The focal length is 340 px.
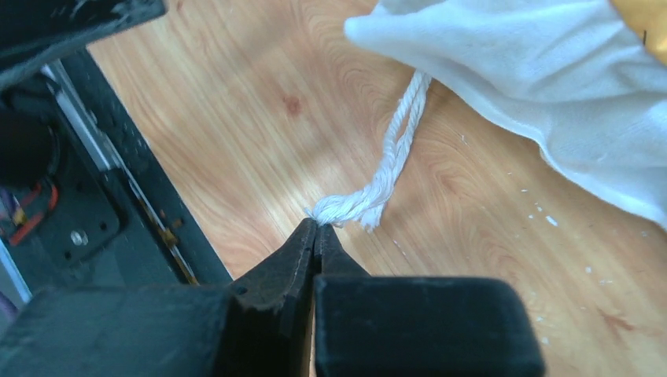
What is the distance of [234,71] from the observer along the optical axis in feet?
0.866

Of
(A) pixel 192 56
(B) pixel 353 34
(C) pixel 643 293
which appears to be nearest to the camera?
(B) pixel 353 34

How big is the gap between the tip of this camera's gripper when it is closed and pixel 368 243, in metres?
0.102

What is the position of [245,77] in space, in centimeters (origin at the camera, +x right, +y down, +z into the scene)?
(-6.6, -8.5, 26.3)

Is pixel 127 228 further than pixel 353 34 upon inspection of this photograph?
Yes

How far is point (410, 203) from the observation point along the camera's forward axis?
9.42 inches

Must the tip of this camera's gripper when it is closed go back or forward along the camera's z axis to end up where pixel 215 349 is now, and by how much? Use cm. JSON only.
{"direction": "back", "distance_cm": 11.4}

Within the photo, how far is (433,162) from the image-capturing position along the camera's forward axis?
23.8 centimetres

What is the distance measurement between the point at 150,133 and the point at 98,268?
0.118 m

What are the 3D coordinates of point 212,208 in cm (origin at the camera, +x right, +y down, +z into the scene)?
(-9.1, 1.7, 26.2)

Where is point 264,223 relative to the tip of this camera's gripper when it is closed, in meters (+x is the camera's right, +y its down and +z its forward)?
(-0.043, 0.010, 0.106)

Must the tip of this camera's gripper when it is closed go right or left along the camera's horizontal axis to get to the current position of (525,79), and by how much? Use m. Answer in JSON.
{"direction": "right", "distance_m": 0.082}

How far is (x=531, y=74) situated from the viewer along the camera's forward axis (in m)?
0.127

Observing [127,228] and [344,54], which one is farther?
[127,228]

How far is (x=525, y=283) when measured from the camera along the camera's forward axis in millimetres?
225

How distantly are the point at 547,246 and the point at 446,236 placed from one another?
6.6cm

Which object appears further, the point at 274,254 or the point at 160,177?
the point at 160,177

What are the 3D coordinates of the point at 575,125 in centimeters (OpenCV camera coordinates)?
(11.1, -2.8, 15.1)

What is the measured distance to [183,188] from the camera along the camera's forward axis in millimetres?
267

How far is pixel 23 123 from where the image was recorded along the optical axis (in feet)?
0.832

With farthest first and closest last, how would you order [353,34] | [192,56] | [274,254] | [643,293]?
1. [192,56]
2. [643,293]
3. [353,34]
4. [274,254]

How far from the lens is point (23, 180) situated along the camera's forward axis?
258 millimetres

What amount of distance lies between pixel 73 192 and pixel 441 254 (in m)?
0.295

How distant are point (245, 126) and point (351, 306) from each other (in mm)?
245

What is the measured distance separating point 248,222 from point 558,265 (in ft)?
0.714

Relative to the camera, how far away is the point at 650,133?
127 millimetres

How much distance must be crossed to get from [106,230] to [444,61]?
0.276m
